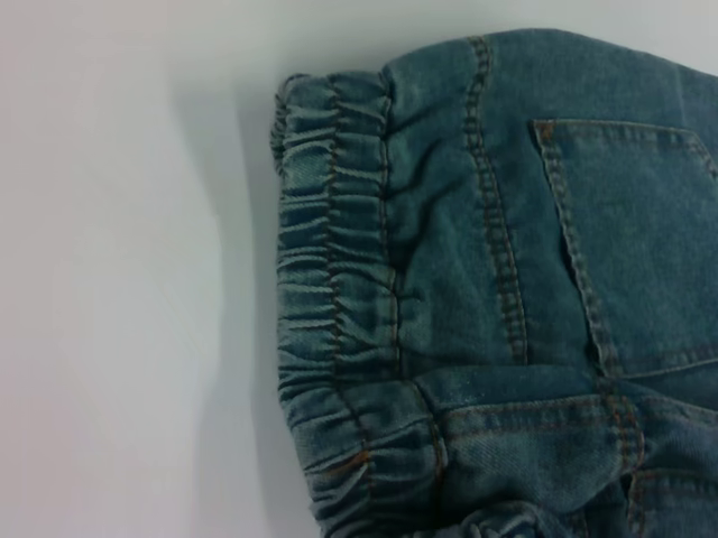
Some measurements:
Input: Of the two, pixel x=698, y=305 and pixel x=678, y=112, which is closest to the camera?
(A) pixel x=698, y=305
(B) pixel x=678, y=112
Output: A
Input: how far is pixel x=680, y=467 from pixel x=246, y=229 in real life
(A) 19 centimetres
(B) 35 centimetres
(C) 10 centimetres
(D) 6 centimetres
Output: A
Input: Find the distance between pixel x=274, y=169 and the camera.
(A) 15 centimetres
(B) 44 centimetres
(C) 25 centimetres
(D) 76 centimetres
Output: C
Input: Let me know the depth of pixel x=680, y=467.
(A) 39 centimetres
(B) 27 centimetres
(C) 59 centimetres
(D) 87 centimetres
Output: B
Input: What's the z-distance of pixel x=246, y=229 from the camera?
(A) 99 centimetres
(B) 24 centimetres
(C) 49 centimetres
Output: B
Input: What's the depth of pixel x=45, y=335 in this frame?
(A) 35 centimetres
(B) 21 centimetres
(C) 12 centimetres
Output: B
